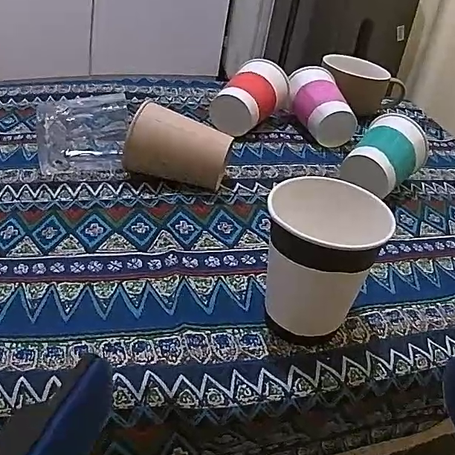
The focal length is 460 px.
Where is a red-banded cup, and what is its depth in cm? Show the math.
Location: (256, 92)
Edges: (230, 79), (268, 117)
Span in pixels = sqrt((268 - 230)^2 + (117 - 79)^2) = 54 px
Real span ≈ 6.1 cm
Distance from the camera = focal length * real span / span in pixels = 460 * 6.1 / 54 = 52.0 cm
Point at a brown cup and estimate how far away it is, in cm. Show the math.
Location: (169, 146)
Edges: (127, 133), (226, 160)
Span in pixels = sqrt((226 - 127)^2 + (160 - 133)^2) = 103 px
Real span ≈ 8.8 cm
Distance from the camera = focal length * real span / span in pixels = 460 * 8.8 / 103 = 39.3 cm
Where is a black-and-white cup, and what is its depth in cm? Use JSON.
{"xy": [330, 230], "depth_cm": 25.7}
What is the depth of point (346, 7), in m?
1.165
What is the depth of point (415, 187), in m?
0.499
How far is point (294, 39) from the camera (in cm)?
127.0
